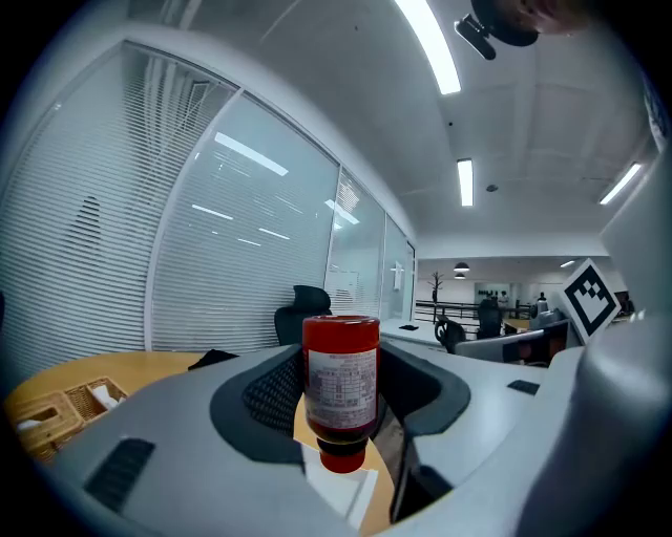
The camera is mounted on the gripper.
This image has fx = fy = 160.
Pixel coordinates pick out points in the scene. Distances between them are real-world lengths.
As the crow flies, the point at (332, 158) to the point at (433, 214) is 10 feet.
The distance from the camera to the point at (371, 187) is 6 feet.
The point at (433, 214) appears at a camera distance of 10 feet.
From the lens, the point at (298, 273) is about 3 feet away.
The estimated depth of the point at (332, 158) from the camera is 4 feet.
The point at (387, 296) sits 7 feet from the camera.
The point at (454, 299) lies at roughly 14 feet from the camera.
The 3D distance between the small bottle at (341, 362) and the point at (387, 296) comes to 7 feet.
